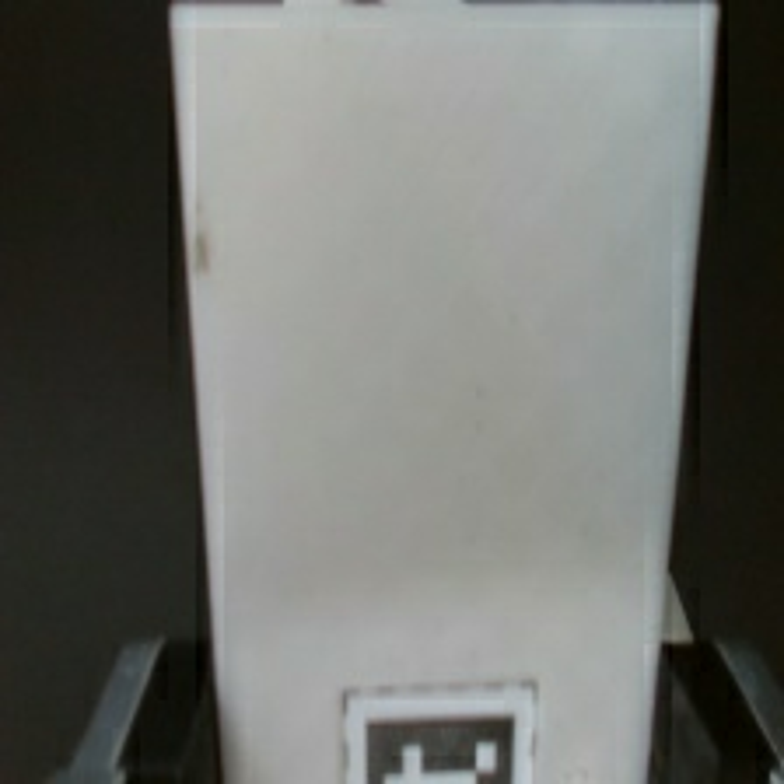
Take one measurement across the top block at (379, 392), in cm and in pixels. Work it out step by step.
True span ≈ 5.4 cm
Edge pixels: (197, 392), (680, 392)
Span in pixels = 680 - 197 = 483 px
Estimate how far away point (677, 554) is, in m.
0.250
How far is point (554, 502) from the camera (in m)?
0.066
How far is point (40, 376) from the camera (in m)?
0.271
